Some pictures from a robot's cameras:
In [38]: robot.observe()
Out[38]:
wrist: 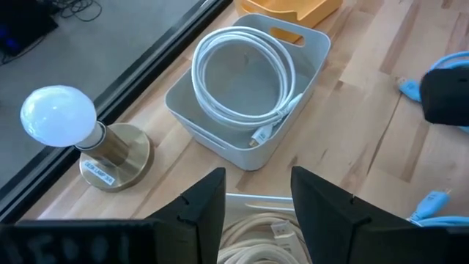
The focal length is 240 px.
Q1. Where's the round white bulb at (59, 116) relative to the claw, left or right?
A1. Left

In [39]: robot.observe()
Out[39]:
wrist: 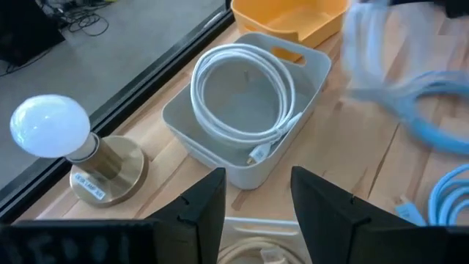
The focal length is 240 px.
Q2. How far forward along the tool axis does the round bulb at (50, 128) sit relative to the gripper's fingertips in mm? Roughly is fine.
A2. Approx. 96 mm

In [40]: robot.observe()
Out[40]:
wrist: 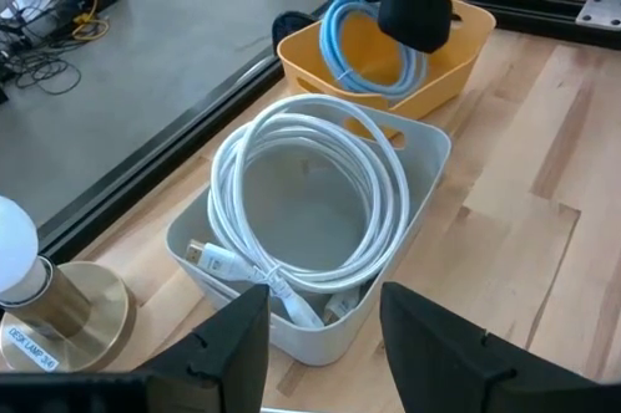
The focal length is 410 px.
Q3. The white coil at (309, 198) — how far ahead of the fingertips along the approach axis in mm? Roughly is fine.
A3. Approx. 280 mm

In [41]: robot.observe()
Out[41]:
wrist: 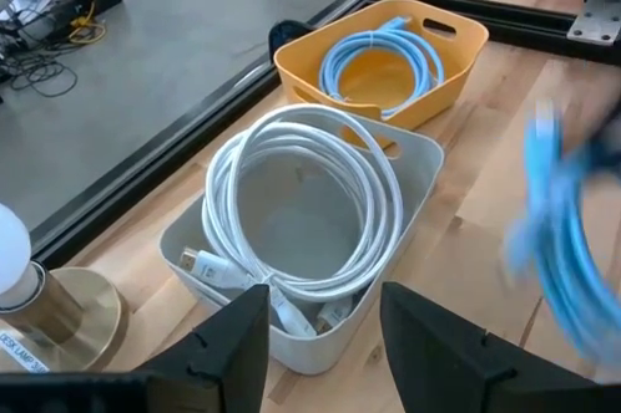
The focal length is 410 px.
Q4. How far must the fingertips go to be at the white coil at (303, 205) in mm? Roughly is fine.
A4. Approx. 284 mm

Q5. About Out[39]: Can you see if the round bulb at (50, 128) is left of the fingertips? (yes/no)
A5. Yes

